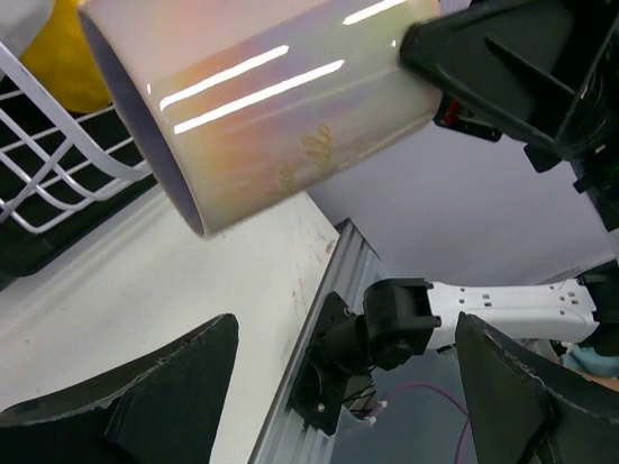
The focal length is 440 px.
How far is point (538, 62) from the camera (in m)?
0.184
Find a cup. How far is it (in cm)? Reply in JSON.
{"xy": [248, 100], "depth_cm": 13.4}
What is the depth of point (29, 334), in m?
0.293
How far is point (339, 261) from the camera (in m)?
0.694
